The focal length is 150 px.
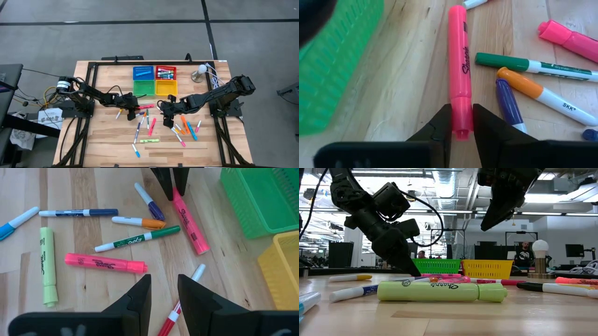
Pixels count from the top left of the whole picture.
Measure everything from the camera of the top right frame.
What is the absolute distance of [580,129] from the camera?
12.4 centimetres

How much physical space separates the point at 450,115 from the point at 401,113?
4.7 cm

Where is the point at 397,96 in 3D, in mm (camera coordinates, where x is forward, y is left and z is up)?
(120, 41, -9)

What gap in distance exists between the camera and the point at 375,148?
3.5 cm

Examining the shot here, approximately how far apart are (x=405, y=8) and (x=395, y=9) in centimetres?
1.1

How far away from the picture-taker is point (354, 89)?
119mm

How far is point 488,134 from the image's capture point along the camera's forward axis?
0.072 meters

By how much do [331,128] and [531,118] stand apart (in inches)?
5.96

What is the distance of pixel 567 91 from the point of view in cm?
13.8

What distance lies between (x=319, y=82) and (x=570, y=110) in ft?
0.575

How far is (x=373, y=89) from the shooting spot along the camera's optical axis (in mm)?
120

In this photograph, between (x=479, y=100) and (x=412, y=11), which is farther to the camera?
(x=412, y=11)

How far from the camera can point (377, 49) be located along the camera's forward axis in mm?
136

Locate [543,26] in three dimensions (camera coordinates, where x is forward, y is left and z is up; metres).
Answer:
(0.154, -0.096, 0.061)

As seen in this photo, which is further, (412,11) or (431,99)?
(412,11)

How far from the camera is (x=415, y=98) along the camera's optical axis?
4.76 inches

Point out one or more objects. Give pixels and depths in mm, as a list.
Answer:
- purple-capped marker (509, 101): 116 mm

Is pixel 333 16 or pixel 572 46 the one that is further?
pixel 572 46
